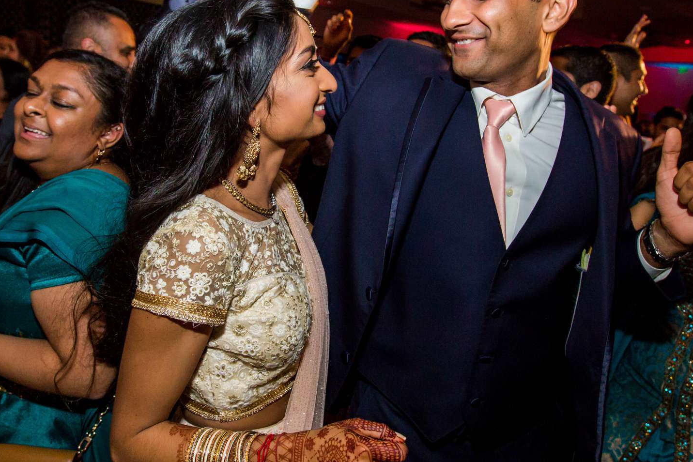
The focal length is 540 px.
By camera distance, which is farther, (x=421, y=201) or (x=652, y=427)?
(x=652, y=427)

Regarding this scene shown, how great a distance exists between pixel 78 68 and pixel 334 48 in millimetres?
1545

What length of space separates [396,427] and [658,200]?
87cm

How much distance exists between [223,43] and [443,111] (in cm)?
59

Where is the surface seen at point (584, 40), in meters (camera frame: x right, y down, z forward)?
(5.25, -4.24, 12.23)

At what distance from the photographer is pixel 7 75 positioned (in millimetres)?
2935

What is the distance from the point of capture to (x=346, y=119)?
4.51ft

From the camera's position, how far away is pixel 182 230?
995mm

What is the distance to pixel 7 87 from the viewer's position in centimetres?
293

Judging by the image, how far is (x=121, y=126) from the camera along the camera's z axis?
5.40 feet

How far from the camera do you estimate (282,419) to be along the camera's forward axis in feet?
4.13

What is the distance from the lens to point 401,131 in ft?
4.39

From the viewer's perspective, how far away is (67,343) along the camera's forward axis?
3.99 feet

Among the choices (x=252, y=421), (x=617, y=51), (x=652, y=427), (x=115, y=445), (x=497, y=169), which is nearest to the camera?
(x=115, y=445)

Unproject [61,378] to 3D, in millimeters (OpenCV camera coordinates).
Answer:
(-649, 334, 1219)

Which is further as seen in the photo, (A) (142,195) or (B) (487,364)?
(B) (487,364)

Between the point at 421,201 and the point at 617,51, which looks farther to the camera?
the point at 617,51

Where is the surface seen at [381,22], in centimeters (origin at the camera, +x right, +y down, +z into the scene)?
(83, -505, 1294)

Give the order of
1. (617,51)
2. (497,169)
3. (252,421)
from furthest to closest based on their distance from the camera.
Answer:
(617,51) > (497,169) > (252,421)

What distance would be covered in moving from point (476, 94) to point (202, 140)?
77 centimetres

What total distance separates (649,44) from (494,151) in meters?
13.4

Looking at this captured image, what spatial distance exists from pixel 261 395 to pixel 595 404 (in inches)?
34.5

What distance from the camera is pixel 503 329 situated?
1.39 meters
